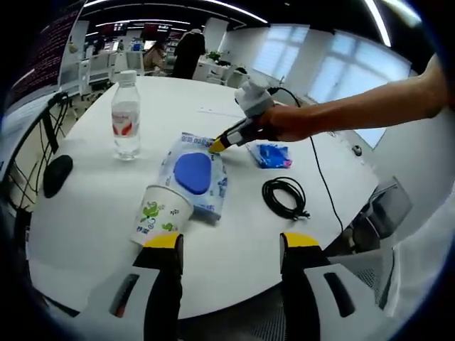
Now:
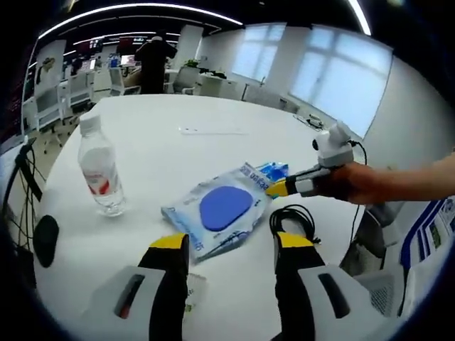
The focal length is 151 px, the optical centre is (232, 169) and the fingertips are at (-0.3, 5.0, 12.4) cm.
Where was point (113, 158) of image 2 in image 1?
[139, 109]
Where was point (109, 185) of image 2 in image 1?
[131, 127]
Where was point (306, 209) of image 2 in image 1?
[298, 183]
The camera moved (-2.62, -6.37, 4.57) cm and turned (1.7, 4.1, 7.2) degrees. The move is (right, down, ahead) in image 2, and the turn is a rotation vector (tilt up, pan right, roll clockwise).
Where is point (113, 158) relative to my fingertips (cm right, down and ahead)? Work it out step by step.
Same point in image 1: (139, 109)
Lens distortion: too large to triangulate
Estimated depth ≈ 16.2 cm
Right of the camera ≈ -16.6 cm
Down from the camera ≈ -1.5 cm
Offset = (right, down, depth) − fingertips = (-16.6, -1.5, 16.2) − (-0.3, 5.0, 12.4) = (-16.3, -6.5, 3.8) cm
Would the fingertips close on that exact spot? no
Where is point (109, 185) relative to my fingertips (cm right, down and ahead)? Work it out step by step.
Same point in image 1: (131, 127)
Lens distortion: too large to triangulate
Estimated depth ≈ 15.4 cm
Right of the camera ≈ -16.8 cm
Down from the camera ≈ 2.1 cm
Offset = (right, down, depth) − fingertips = (-16.8, 2.1, 15.4) − (-0.3, 5.0, 12.4) = (-16.5, -2.9, 3.0) cm
Would the fingertips close on that exact spot? no
